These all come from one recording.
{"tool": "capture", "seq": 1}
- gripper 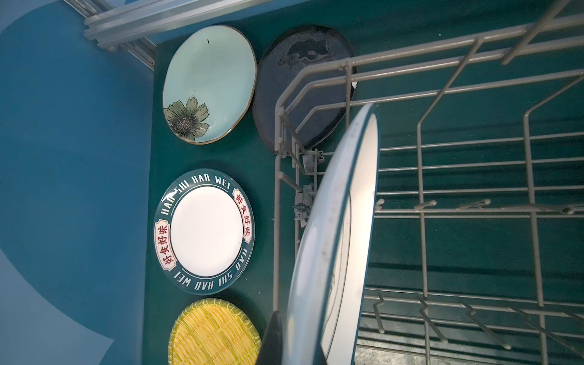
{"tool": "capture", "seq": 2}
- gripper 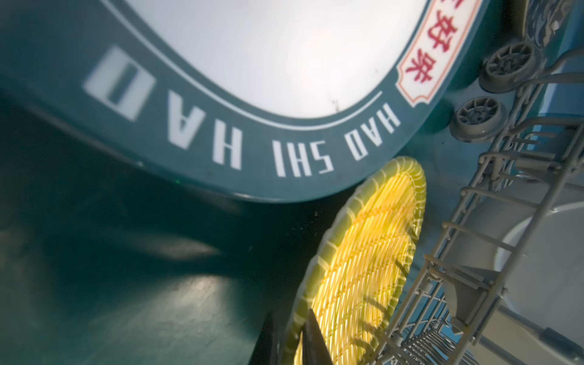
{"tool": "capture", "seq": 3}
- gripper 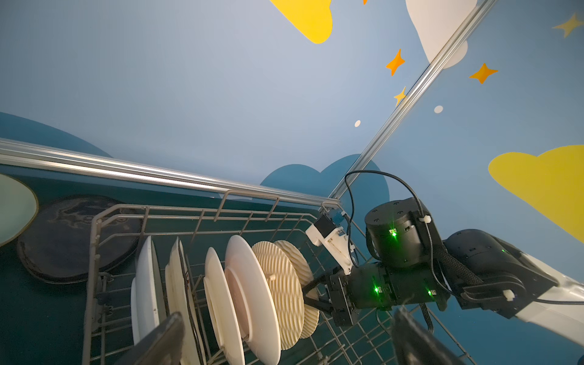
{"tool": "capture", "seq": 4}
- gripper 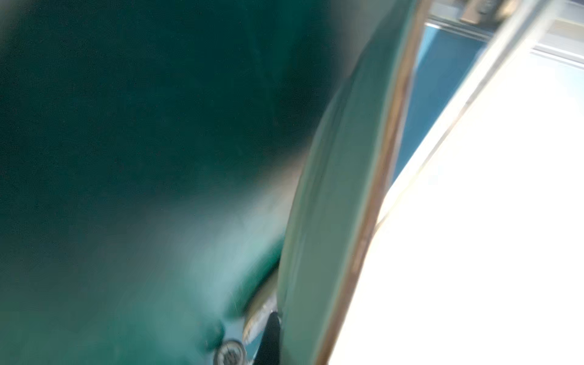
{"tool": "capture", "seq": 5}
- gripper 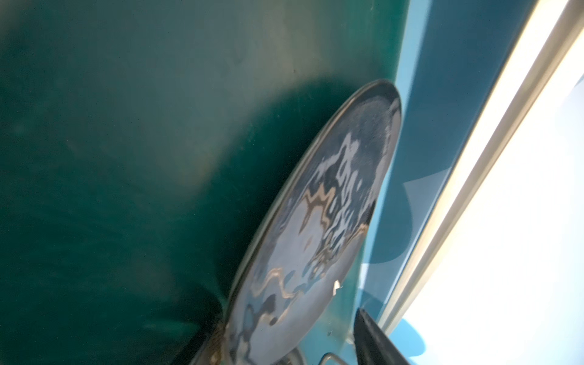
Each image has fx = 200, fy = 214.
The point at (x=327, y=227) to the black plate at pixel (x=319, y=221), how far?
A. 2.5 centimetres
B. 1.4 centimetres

B

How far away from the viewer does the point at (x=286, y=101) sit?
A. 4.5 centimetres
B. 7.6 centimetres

B

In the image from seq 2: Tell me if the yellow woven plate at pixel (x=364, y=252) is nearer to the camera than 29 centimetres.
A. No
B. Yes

B

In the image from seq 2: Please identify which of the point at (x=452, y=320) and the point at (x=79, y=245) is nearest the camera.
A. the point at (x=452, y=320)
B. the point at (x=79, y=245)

B

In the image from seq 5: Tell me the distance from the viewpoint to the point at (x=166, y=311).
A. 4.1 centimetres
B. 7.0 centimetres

B

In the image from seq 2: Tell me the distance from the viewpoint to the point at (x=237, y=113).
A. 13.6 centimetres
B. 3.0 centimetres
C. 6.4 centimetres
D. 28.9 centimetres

C

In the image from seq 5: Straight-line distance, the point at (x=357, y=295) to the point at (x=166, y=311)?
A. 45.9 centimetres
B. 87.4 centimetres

A

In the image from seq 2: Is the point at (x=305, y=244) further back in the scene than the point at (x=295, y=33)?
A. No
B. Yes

B

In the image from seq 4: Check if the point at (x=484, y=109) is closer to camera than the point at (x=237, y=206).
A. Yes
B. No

B

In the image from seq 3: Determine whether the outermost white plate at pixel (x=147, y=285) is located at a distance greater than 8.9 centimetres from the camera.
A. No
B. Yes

B

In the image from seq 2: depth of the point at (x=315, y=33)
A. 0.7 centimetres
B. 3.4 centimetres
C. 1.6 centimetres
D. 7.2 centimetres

D

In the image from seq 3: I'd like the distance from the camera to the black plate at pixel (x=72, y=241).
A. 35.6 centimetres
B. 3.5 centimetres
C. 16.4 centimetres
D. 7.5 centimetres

A

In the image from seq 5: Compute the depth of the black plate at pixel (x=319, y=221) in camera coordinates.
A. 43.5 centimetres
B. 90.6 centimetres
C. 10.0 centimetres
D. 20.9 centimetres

C

